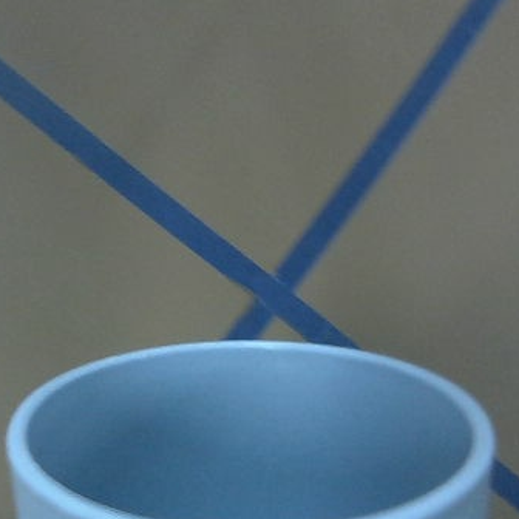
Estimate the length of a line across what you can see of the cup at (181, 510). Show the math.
True size ≈ 8.3 cm
Opposite edges: (17, 510), (485, 510)
Size in the image = 485 - 17 = 468 px
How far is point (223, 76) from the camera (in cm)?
25.3
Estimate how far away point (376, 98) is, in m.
0.261
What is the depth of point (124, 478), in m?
0.148
